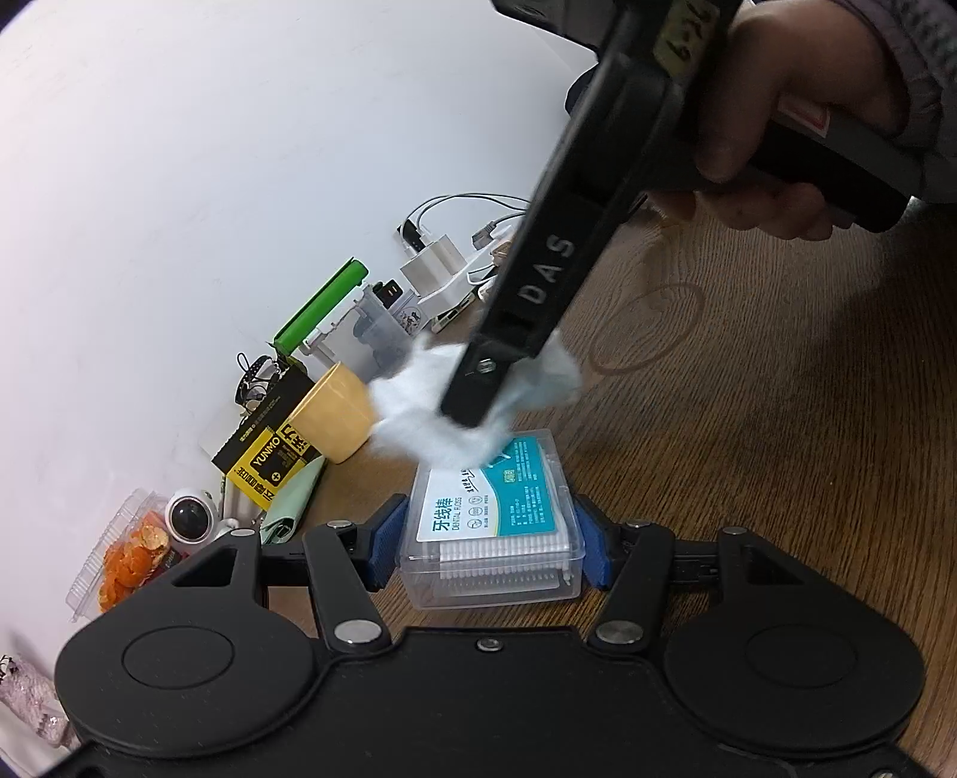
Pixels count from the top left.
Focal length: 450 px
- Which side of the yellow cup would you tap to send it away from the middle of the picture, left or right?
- Right.
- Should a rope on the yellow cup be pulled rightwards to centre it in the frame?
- Yes.
